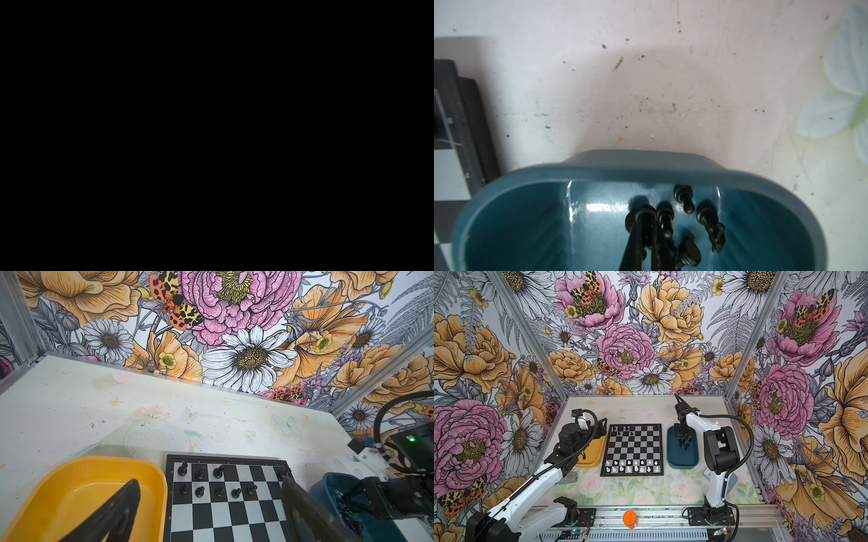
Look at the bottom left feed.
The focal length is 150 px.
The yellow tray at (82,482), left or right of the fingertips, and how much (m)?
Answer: Estimate: 0.210 m to the left.
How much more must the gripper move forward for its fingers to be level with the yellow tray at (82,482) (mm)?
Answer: 108 mm from the fingertips.
